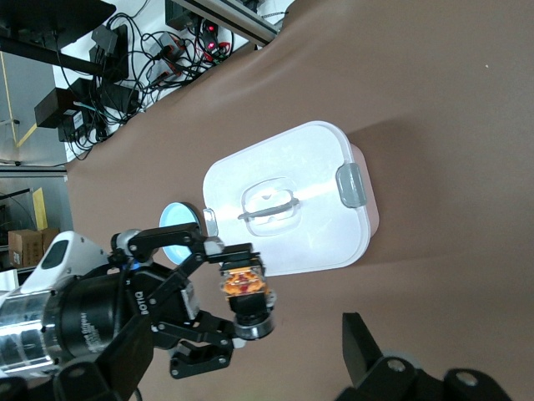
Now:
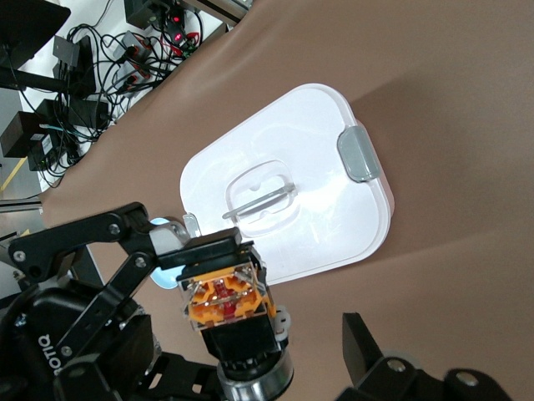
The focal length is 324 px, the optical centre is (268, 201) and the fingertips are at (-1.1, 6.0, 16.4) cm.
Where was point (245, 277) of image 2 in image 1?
[254, 272]
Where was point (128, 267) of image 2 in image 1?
[191, 260]
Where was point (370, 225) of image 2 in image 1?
[353, 241]
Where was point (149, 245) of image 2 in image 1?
[203, 249]
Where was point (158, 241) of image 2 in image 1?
[208, 248]
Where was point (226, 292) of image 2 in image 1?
[243, 279]
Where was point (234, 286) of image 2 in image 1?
[248, 276]
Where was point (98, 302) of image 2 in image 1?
[174, 277]
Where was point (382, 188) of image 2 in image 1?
[366, 213]
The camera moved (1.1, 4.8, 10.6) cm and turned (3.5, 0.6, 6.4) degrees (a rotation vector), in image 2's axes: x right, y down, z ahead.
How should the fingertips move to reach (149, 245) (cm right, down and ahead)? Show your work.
Same point in image 1: (203, 249)
Lens distortion: small
With the camera's turn undone = (203, 249) rotated by (-3.5, -0.6, -6.4) degrees = (206, 277)
Parallax in x = 206 - 149 = 57 px
Pixels from centre = 206 - 268 = -62 px
Depth = (focal length × move right - pixels from centre × move ahead) / parallax = (324 × 1.1 - (-62) × 10.6) / 57 = (356.4 - (-657.2)) / 57 = 1013.6 / 57 = 17.8 cm
Right of the camera = (x - centre x) × depth / focal length = (149 - 268) × 17.8 / 324 = -6.5 cm
Down from the camera = (y - centre y) × depth / focal length = (245 - 201) × 17.8 / 324 = 2.4 cm
Offset = (right, down, depth) - fingertips = (-6.5, 2.4, 17.8) - (-1.1, 6.0, 16.4) = (-5.4, -3.6, 1.4) cm
If I closed now, would that point be between the fingertips? no
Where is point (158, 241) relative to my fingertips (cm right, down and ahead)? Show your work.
Same point in image 1: (208, 248)
Lens distortion: small
With the camera's turn undone = (208, 248) rotated by (-3.5, -0.6, -6.4) degrees = (211, 275)
Parallax in x = 211 - 158 = 53 px
Pixels from centre = 211 - 268 = -57 px
Depth = (focal length × move right - pixels from centre × move ahead) / parallax = (324 × 1.1 - (-57) × 10.6) / 53 = (356.4 - (-604.2)) / 53 = 960.6 / 53 = 18.1 cm
Right of the camera = (x - centre x) × depth / focal length = (158 - 268) × 18.1 / 324 = -6.1 cm
Down from the camera = (y - centre y) × depth / focal length = (241 - 201) × 18.1 / 324 = 2.2 cm
Offset = (right, down, depth) - fingertips = (-6.1, 2.2, 18.1) - (-1.1, 6.0, 16.4) = (-5.0, -3.8, 1.7) cm
If I closed now, would that point be between the fingertips? no
